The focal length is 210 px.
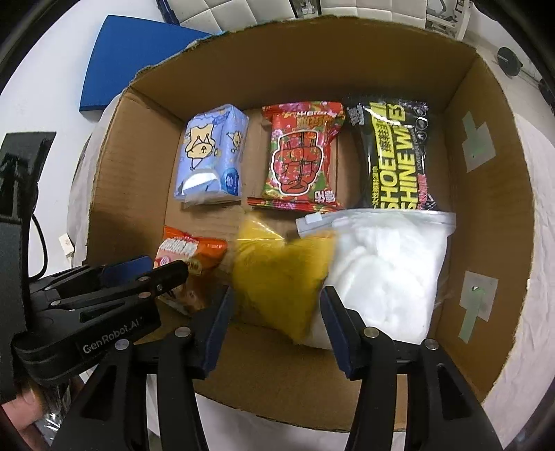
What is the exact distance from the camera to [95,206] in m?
0.145

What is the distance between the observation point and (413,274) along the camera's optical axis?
109 millimetres

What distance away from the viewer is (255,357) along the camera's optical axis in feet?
0.454

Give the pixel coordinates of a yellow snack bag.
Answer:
(283, 278)

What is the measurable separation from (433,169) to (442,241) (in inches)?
3.19

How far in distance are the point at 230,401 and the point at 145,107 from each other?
0.275 meters

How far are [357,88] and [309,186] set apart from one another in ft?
0.350

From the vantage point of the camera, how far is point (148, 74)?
0.133m

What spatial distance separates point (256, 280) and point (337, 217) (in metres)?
0.074

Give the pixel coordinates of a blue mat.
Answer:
(139,59)

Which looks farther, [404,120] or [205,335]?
[404,120]

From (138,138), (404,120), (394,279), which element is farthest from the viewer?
(138,138)

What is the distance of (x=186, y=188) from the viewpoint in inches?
7.33

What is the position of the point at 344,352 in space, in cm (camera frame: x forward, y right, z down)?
(7.2, 2.7, 4.6)

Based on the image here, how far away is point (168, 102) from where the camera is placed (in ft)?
0.605

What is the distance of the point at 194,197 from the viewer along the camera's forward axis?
0.186 meters

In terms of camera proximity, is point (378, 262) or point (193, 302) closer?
point (378, 262)

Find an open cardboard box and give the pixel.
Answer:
[493,215]

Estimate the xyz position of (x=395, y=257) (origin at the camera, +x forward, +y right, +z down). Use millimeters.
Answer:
(114, 71, 13)

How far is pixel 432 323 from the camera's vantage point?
14.2 cm
